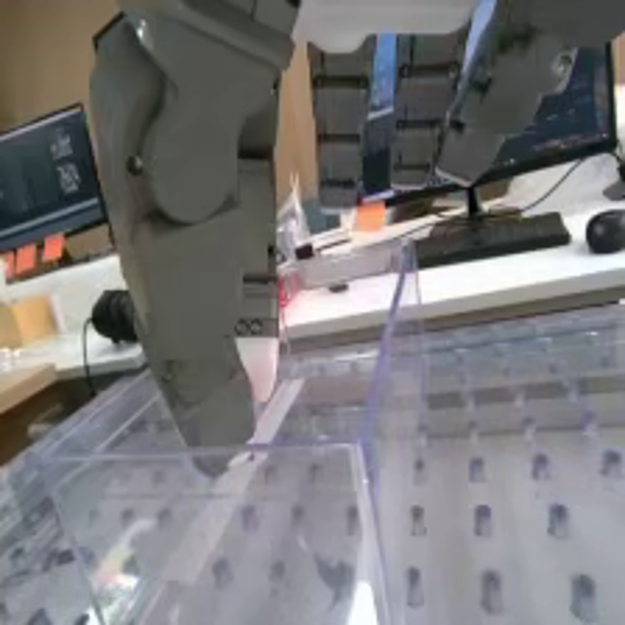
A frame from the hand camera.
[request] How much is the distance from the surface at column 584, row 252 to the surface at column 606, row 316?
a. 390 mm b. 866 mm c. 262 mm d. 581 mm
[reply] a
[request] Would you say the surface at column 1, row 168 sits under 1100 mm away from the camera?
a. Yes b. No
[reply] b
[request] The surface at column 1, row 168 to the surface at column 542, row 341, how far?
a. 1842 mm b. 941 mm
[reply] a
